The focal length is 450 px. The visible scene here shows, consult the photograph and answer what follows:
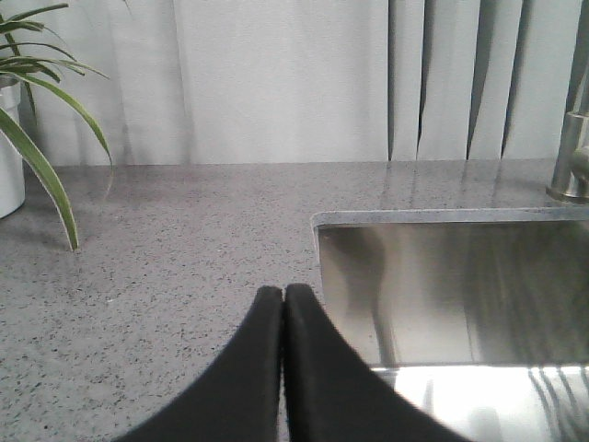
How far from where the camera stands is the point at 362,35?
59.6 centimetres

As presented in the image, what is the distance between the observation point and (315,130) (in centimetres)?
64.6

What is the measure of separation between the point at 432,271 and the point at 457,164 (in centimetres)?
19.3

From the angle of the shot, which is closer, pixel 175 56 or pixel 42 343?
pixel 42 343

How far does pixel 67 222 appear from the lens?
1.350ft

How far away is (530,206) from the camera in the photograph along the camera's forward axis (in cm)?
50.0

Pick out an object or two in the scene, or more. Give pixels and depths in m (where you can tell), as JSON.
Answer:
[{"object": "grey speckled counter", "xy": [166, 275], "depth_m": 0.378}, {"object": "white pot", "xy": [8, 157]}]

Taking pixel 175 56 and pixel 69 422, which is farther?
pixel 175 56

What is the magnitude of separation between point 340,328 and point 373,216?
0.194 m

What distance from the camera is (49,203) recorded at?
20.70 inches

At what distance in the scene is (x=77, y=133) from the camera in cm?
65.0

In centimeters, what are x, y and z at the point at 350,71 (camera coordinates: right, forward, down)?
(8.7, 61.3, -17.7)

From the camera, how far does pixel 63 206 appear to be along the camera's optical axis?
16.09 inches

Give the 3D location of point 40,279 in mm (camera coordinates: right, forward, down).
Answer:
(-202, 376, 63)

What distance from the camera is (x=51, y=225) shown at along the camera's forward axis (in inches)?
18.71

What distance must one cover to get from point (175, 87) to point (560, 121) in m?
0.534

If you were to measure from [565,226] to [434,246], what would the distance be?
14.2cm

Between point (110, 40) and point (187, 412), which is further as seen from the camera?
point (110, 40)
